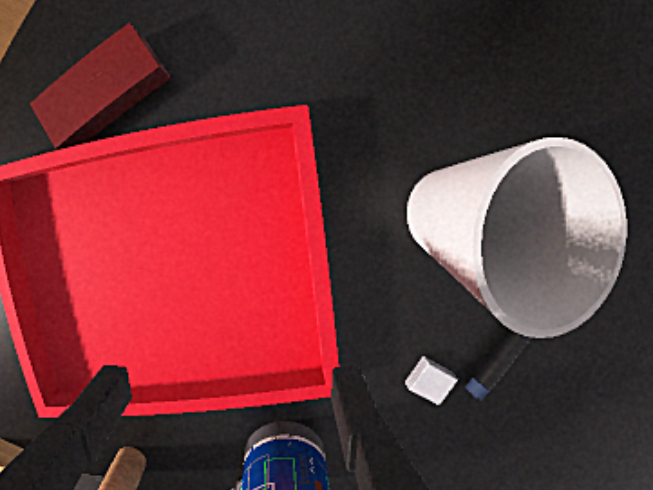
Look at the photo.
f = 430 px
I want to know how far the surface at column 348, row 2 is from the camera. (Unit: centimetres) 20.9cm.
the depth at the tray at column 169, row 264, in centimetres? 21.6cm.
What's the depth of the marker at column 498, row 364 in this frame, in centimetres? 23.8cm.
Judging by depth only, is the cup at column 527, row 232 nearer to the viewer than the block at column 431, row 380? Yes.
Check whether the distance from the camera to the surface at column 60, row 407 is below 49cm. Yes.
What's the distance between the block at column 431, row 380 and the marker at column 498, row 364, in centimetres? 4.3cm.
